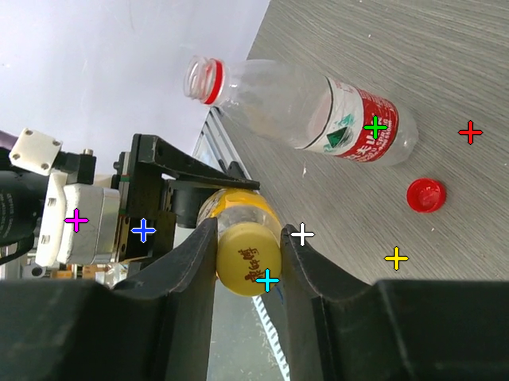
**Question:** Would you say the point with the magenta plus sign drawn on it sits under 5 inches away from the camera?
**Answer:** No

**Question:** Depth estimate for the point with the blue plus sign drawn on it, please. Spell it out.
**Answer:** Ten inches

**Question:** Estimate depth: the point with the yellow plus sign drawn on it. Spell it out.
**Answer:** Twelve inches

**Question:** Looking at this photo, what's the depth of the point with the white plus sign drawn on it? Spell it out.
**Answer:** Seventeen inches

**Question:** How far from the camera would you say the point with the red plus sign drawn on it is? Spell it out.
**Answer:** Ten inches

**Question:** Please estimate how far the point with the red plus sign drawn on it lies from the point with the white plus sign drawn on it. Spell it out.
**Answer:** Nine inches

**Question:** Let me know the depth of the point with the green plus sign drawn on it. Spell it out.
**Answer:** Ten inches

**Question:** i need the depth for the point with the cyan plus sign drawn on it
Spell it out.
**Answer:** Five inches

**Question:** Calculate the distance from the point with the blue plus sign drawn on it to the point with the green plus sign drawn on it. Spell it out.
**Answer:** Eight inches

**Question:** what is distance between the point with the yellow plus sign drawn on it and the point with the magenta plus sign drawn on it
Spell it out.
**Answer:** Eleven inches

